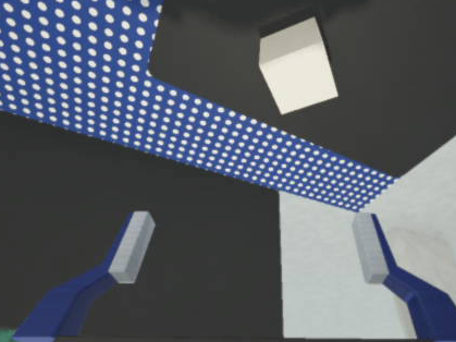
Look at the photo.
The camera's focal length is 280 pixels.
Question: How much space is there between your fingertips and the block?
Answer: Roughly 5.4 inches.

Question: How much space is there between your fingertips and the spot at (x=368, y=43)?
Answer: Roughly 8.3 inches.

